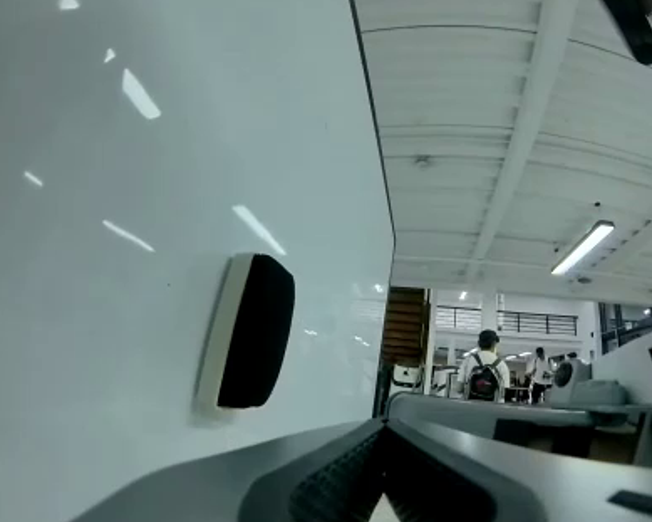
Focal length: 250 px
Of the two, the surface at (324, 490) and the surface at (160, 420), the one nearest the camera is the surface at (324, 490).
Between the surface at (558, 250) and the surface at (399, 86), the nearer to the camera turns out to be the surface at (399, 86).
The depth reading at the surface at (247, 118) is 210 millimetres.
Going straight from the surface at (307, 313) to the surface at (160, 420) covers 220 millimetres.
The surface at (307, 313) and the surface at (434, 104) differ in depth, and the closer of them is the surface at (307, 313).
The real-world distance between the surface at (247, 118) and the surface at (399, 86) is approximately 1450 millimetres.
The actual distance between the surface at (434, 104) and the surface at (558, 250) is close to 2126 millimetres.
